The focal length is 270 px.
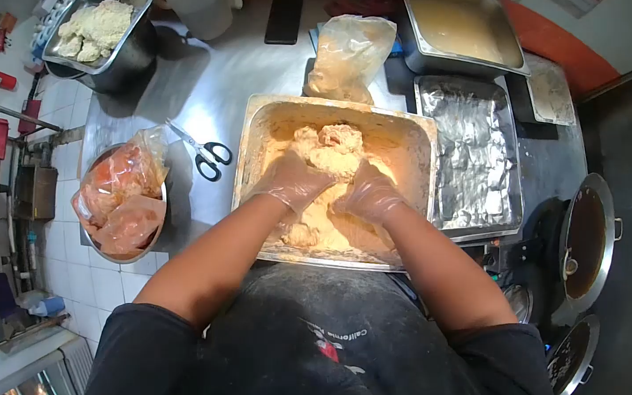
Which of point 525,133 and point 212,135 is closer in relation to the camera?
point 212,135

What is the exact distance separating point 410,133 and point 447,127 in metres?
0.199

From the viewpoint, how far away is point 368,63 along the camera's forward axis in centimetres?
46.5

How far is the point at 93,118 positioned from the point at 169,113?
26.3cm

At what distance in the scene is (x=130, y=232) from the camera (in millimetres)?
443

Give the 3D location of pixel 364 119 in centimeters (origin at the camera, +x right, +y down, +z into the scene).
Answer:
(8.7, -13.7, 45.9)

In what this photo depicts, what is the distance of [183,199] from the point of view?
1.768 feet

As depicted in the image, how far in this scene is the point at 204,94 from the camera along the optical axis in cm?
56.0

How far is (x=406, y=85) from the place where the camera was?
58.9cm

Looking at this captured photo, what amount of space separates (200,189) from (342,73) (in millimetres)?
378

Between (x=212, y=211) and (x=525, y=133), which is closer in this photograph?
(x=212, y=211)

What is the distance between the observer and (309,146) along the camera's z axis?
488 mm

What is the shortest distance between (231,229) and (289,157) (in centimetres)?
17.9

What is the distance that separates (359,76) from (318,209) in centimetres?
27.2

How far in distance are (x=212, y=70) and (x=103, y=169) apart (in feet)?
1.114

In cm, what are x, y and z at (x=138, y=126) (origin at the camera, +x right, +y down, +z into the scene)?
(-42.7, -17.4, 53.7)

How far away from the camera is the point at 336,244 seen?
19.56 inches

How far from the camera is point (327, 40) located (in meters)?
0.465

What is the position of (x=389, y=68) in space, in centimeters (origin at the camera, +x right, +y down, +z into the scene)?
(18.0, -31.3, 59.0)

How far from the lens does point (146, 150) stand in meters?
0.451
